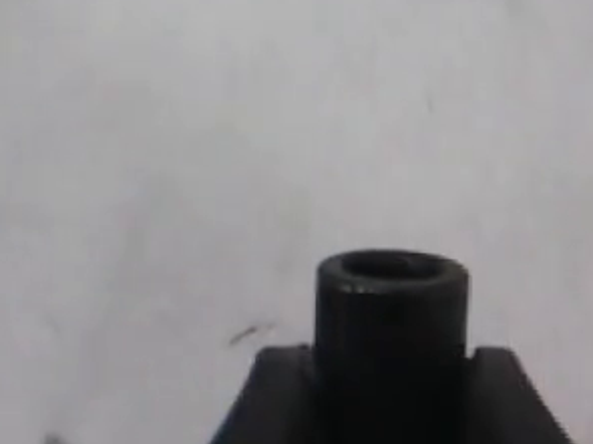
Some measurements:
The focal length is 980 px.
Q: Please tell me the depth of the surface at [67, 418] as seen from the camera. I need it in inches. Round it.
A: Somewhere near 9 inches.
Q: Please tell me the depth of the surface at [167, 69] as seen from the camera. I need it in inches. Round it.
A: Somewhere near 10 inches.
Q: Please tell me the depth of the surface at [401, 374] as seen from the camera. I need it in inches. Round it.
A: Somewhere near 4 inches.
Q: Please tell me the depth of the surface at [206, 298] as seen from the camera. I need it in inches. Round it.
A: Somewhere near 9 inches.
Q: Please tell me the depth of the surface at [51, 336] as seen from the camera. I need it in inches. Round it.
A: Somewhere near 10 inches.
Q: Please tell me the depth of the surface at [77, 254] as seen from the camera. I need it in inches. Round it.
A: Somewhere near 10 inches.
